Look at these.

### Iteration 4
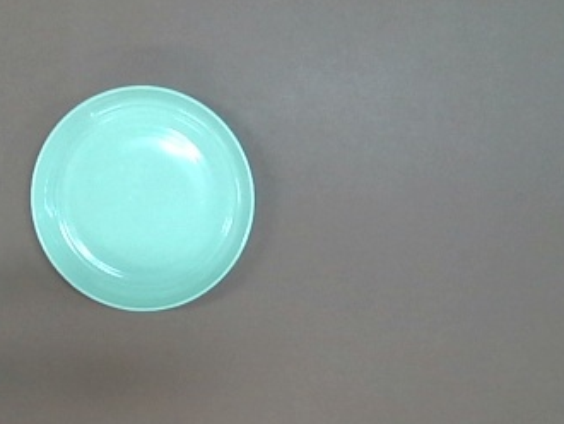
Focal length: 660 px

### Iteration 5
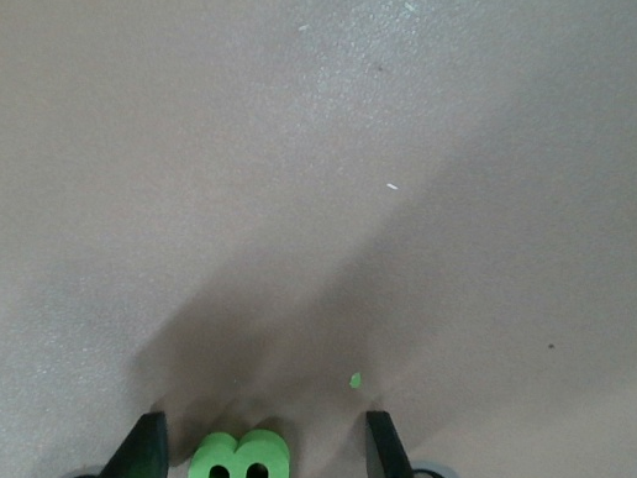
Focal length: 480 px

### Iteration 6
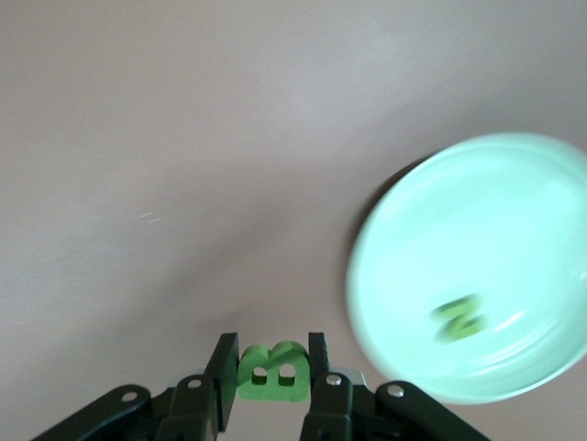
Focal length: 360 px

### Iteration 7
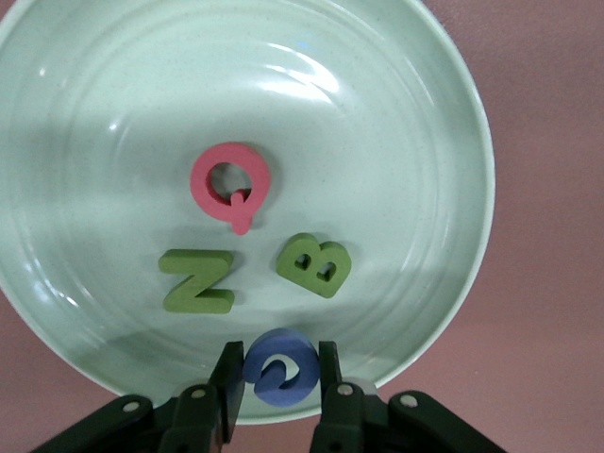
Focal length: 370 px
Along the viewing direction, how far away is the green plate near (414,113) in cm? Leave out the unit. 14.2
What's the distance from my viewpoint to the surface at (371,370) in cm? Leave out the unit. 16.8
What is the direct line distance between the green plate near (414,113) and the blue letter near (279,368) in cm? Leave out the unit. 11.6
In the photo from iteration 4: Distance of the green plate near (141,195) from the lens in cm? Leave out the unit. 59.9
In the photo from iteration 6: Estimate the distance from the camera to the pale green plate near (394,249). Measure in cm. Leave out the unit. 26.6
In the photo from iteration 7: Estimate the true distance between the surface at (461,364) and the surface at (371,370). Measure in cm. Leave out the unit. 6.3
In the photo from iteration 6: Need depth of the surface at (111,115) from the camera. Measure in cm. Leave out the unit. 24.3
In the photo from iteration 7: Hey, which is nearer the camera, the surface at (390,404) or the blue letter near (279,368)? surface at (390,404)
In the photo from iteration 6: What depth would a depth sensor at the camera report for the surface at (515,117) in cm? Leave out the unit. 25.6
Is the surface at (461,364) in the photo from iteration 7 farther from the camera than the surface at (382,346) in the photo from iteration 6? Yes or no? no
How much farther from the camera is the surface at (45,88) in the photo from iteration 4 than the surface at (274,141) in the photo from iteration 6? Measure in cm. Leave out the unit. 33.6
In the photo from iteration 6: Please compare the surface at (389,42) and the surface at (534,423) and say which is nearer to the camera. surface at (389,42)
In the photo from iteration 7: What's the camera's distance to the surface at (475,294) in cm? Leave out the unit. 18.3
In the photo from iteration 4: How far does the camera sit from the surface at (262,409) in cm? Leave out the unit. 62.9
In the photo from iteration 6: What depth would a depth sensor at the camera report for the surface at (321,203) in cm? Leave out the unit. 26.2
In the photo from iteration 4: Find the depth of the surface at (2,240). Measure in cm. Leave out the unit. 59.1
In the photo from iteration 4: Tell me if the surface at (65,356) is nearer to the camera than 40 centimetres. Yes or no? no
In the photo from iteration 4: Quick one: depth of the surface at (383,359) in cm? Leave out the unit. 63.8
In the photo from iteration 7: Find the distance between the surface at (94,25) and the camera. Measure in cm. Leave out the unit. 12.7
